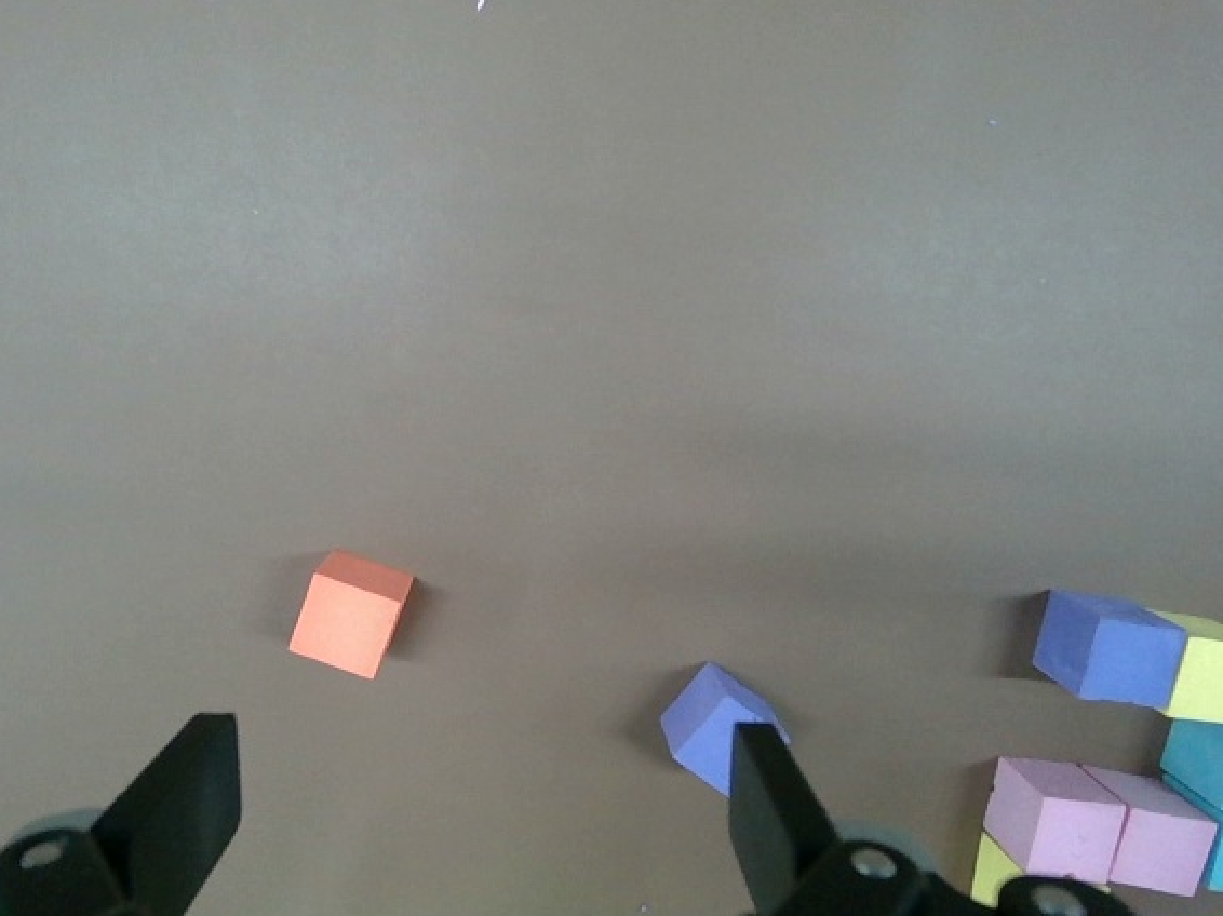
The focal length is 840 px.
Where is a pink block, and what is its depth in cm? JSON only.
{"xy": [1057, 822], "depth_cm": 59.3}
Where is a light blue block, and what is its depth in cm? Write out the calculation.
Pixel: (716, 703)
Edge pixels: (690, 769), (754, 693)
Span in pixels = √((754 − 690)² + (769 − 693)²) = 99 px
Real span ≈ 7.1 cm
Distance = focal length × real span ÷ span in pixels = 840 × 7.1 ÷ 99 = 60.2 cm
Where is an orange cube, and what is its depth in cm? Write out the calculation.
Pixel: (355, 595)
Edge pixels: (332, 663), (369, 562)
Span in pixels = √((369 − 332)² + (663 − 562)²) = 108 px
Real span ≈ 7.5 cm
Distance = focal length × real span ÷ span in pixels = 840 × 7.5 ÷ 108 = 58.3 cm
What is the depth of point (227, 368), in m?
0.59
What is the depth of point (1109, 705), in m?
0.64
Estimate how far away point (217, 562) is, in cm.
61.9
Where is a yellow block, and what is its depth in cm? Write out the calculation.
Pixel: (1187, 707)
Edge pixels: (1188, 616), (1188, 718)
Span in pixels = 718 − 616 = 102 px
Real span ≈ 7.3 cm
Distance = focal length × real span ÷ span in pixels = 840 × 7.3 ÷ 102 = 60.1 cm
